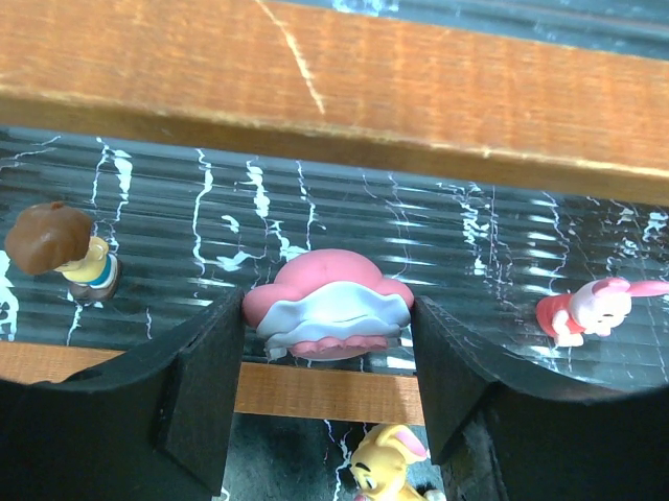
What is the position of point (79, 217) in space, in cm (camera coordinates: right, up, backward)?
(-8.8, 1.3, -14.0)

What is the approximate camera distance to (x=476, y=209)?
23.0 centimetres

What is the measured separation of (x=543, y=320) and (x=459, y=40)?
0.535ft

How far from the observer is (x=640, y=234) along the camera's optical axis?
236 mm

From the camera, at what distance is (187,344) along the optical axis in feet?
0.307

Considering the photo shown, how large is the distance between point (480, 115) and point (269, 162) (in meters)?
0.182

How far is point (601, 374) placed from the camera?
8.15 inches

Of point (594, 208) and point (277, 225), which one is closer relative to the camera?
point (277, 225)

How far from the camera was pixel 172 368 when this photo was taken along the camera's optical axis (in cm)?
8.0

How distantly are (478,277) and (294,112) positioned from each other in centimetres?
18.7

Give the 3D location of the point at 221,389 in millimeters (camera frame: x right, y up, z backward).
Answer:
(-32, -38, -112)

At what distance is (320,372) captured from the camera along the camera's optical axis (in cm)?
16.9

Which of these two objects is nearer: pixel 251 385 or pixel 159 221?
pixel 251 385

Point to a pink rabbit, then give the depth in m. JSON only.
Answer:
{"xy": [585, 310], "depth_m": 0.161}

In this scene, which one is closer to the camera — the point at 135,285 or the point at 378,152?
the point at 378,152

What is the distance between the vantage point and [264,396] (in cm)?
16.4

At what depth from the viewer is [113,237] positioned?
202mm

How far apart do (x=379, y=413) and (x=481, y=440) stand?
9.1 cm

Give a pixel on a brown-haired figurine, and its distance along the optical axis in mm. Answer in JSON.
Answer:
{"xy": [58, 245], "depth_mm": 132}
